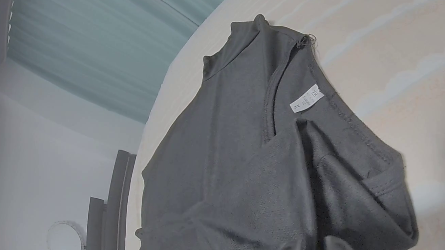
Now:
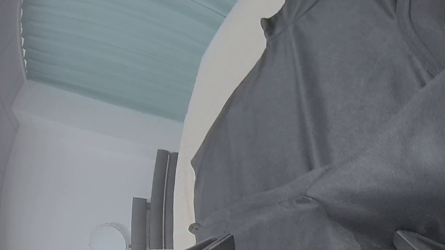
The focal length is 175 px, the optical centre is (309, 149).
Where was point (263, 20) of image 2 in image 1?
[205, 58]
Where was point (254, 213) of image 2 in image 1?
[173, 225]
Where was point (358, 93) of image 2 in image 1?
[232, 149]
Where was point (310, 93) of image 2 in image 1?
[212, 139]
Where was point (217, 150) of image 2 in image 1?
[160, 168]
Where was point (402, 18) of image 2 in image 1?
[271, 89]
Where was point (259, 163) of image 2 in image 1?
[180, 187]
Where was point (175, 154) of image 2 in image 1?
[134, 157]
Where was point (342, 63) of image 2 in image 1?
[232, 120]
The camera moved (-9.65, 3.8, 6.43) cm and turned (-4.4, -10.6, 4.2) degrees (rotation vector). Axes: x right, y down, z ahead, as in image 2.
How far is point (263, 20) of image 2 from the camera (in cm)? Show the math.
In image 1: (205, 58)
Lens distortion: too large to triangulate
Depth: about 30.2 cm
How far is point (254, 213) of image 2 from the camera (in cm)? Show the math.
In image 1: (173, 225)
Lens distortion: too large to triangulate
Depth: about 20.6 cm
